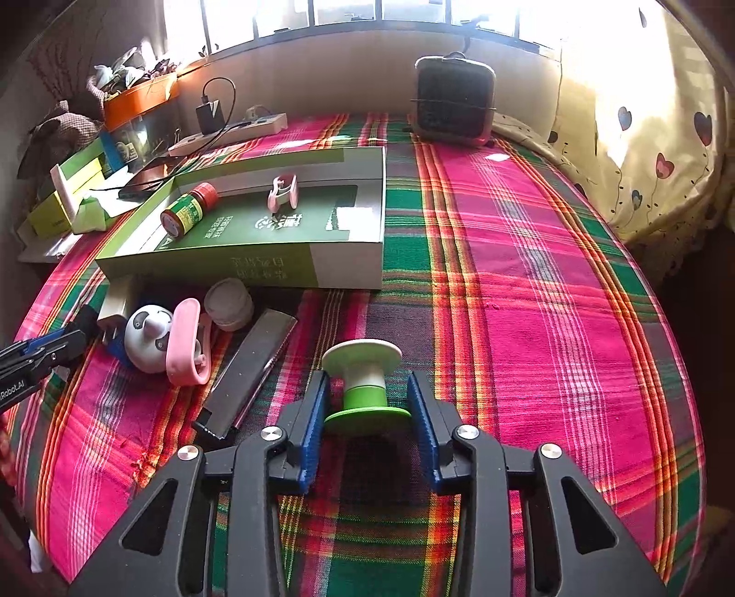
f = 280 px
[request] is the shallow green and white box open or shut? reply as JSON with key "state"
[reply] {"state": "open"}
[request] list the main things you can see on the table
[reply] There's an open box with a small jar and a pink item in it, a green and white spool, a panda-faced item, a pink loop-shaped item, a small white round container, a dark flat bar, a power strip and a dark boxy device at the back.
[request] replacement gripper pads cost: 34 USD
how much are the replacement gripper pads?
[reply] The replacement gripper pads cost 34 USD.
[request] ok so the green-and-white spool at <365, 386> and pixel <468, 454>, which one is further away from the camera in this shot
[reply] green-and-white spool at <365, 386>
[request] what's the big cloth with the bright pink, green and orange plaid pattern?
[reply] a tablecloth
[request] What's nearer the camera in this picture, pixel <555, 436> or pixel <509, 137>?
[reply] pixel <555, 436>
